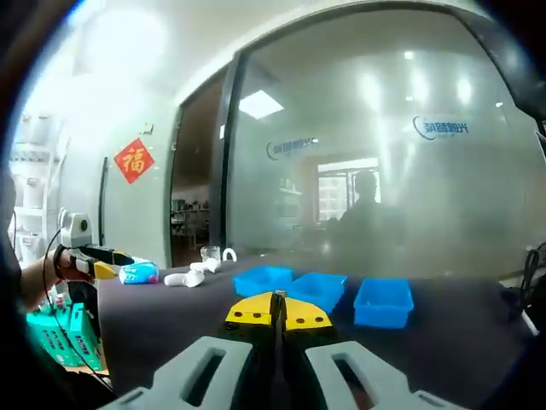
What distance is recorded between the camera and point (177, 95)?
146.7 cm

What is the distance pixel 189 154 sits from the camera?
1.470 m

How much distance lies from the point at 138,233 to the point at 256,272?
4.685ft

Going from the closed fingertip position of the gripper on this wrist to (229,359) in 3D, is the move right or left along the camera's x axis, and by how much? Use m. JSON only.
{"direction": "left", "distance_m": 0.029}

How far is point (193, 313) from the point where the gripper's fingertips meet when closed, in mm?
335

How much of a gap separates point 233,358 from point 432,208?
65.6cm

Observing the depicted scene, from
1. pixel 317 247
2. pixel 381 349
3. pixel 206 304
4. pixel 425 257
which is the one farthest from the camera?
pixel 317 247

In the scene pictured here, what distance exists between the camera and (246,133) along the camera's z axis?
35.96 inches

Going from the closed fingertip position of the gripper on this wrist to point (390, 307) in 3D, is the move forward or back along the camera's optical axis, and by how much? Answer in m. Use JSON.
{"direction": "forward", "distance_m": 0.123}

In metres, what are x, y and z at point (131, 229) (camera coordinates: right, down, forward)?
(-1.371, 0.170, 1.205)

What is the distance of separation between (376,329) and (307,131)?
2.375 feet

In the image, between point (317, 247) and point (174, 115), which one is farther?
point (174, 115)

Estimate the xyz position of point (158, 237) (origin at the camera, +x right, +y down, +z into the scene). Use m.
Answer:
(-1.188, 0.251, 1.409)

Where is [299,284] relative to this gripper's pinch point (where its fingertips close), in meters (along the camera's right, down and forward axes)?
(0.033, 0.141, 0.321)

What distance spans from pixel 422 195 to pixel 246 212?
0.770m

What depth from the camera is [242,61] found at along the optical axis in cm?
99.1

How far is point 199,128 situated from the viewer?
4.463 feet

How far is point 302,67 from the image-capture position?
722 mm

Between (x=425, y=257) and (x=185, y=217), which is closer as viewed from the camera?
(x=425, y=257)

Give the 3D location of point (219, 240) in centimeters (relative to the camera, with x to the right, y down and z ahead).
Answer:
(-34.1, 16.1, 92.3)

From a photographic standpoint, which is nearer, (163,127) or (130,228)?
(130,228)

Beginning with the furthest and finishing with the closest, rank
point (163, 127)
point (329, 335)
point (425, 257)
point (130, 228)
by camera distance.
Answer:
point (163, 127) > point (130, 228) > point (425, 257) > point (329, 335)

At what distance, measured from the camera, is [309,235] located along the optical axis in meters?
0.702

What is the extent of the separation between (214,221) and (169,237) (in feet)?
3.071

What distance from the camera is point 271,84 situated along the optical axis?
0.829 metres

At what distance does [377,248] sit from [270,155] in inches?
23.88

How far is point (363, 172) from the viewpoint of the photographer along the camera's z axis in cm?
58.9
